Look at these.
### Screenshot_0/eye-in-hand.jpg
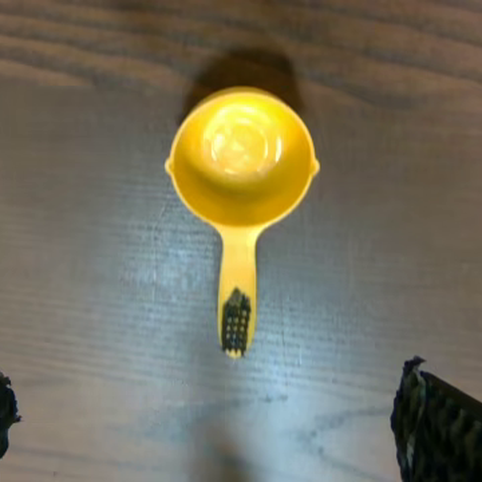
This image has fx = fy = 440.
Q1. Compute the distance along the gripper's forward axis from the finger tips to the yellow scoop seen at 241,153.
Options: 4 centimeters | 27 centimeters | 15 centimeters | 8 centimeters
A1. 15 centimeters

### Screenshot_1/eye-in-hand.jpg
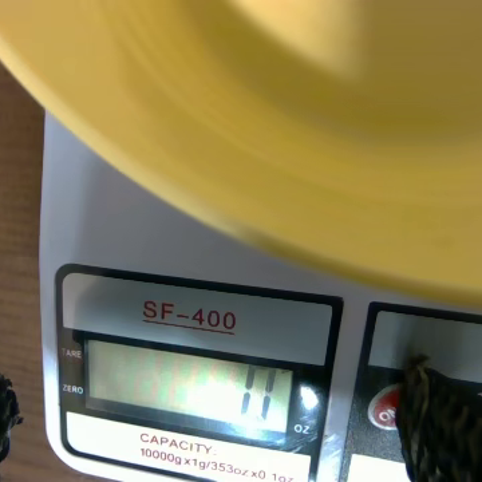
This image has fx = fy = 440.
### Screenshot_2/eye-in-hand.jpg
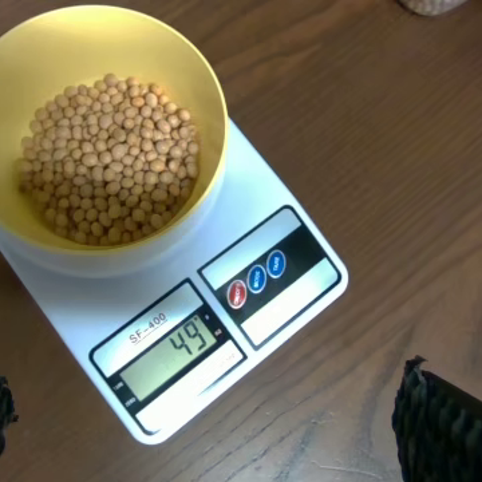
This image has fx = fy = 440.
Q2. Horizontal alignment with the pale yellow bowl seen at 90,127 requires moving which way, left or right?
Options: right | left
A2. left

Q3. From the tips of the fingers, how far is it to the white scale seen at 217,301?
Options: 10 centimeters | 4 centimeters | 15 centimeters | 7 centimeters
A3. 15 centimeters

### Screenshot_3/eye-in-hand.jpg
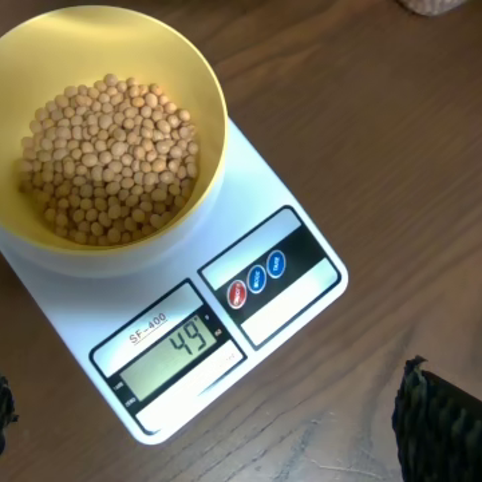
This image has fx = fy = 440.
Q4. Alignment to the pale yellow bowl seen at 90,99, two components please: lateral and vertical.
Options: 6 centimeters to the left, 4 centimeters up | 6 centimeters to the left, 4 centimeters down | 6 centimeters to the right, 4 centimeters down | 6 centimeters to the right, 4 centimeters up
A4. 6 centimeters to the left, 4 centimeters up

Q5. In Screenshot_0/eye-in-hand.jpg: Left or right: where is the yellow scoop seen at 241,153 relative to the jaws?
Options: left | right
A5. right

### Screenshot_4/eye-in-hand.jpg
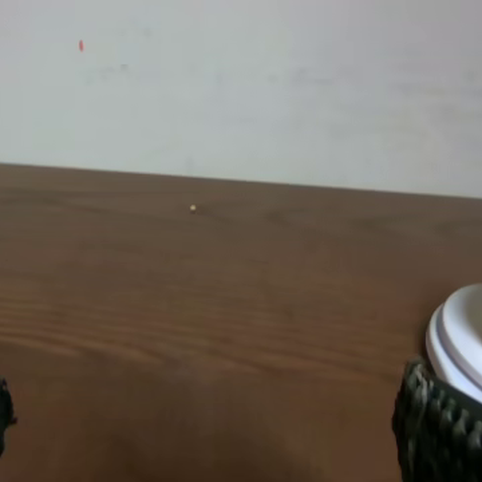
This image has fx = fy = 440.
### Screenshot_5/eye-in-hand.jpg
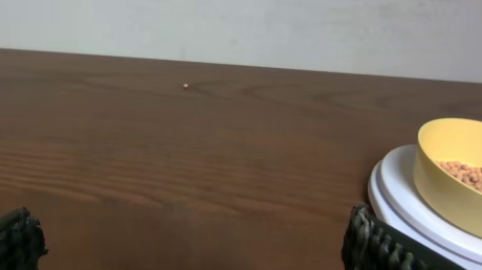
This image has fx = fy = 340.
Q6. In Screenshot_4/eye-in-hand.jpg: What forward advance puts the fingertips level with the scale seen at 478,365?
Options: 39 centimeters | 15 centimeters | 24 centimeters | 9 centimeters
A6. 15 centimeters

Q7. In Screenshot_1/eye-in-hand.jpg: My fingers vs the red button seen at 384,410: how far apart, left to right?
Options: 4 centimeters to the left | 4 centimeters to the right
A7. 4 centimeters to the right

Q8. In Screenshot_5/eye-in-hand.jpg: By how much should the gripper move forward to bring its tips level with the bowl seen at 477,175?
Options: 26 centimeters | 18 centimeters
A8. 18 centimeters

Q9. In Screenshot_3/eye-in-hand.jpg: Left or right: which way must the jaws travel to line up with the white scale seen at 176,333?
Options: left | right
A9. left

